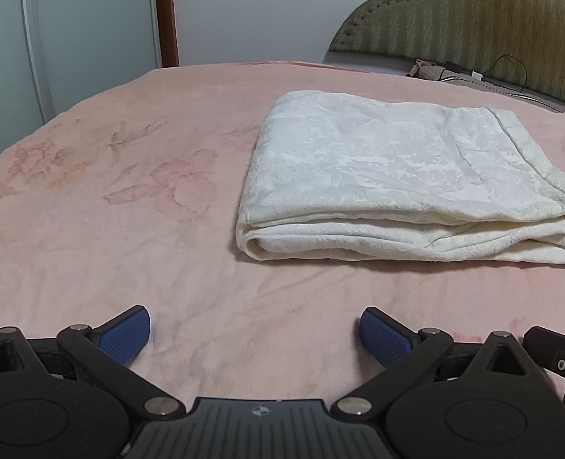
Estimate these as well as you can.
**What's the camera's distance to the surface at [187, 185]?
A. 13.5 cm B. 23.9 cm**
B. 23.9 cm

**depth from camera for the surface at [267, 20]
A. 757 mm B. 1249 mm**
B. 1249 mm

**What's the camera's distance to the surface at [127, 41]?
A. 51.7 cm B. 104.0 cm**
B. 104.0 cm

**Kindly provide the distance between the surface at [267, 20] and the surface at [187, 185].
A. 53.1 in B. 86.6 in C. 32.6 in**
A. 53.1 in

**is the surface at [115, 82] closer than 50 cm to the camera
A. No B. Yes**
A. No

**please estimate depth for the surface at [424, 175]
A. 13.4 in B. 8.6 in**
B. 8.6 in

